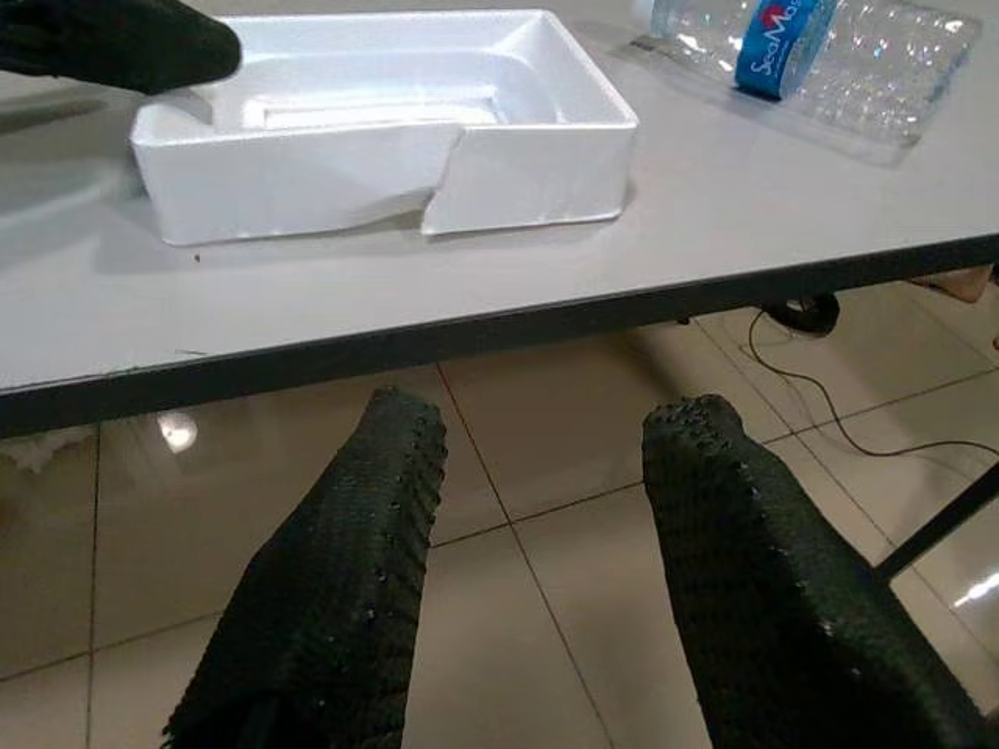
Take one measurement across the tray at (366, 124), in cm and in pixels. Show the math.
Actual size ≈ 15.5 cm
Endpoints: (130, 135), (635, 112)
Size in the image = √((635 − 130)² + (135 − 112)²) = 506 px
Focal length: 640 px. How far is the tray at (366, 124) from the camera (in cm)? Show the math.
Distance = focal length × actual size ÷ size in the image = 640 × 15.5 ÷ 506 = 19.6 cm
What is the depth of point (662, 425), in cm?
9.5
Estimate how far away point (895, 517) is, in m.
0.979
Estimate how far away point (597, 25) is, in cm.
35.2
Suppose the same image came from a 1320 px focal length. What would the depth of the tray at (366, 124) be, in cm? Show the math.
Distance = focal length × actual size ÷ size in the image = 1320 × 15.5 ÷ 506 = 40.4 cm
